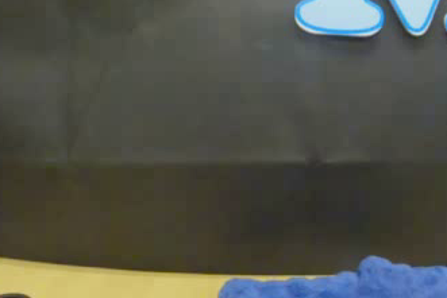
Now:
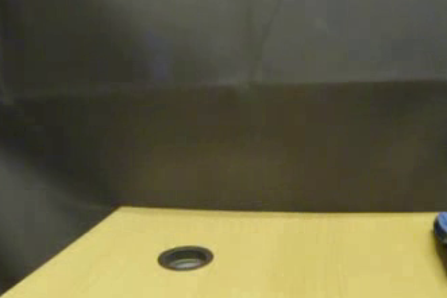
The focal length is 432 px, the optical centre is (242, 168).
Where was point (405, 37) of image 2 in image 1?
[204, 119]
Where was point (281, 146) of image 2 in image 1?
[94, 212]
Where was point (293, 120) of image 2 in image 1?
[104, 191]
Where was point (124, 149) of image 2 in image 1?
out of view
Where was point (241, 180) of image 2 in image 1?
[63, 239]
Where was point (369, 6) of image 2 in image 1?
[173, 91]
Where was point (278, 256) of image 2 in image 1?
out of view
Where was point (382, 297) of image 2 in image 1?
out of view
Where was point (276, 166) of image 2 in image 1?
[90, 229]
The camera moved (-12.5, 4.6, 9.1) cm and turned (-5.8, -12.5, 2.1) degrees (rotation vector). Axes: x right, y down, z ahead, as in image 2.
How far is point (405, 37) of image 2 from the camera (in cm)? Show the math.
Match in image 1: (204, 119)
Lens distortion: too large to triangulate
Depth by eye ≈ 46.5 cm
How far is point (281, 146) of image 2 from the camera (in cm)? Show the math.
Match in image 1: (94, 212)
Lens distortion: too large to triangulate
Depth by eye ≈ 53.3 cm
